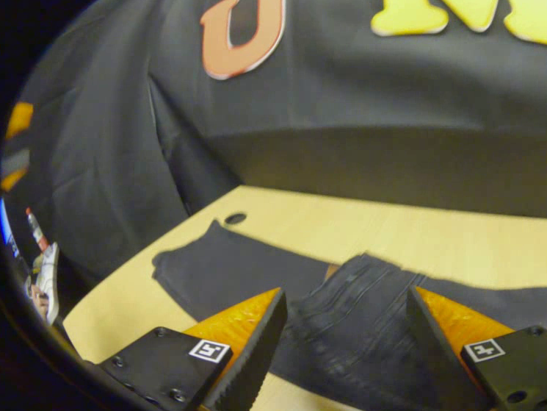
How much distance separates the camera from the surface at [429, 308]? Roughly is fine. 0.10 m.
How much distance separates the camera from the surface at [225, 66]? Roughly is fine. 0.45 m.
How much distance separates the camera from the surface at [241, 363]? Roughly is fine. 0.07 m.
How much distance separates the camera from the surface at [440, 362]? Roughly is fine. 0.06 m.
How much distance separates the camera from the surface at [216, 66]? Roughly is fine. 0.46 m.
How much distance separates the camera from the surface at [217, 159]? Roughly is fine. 0.63 m.
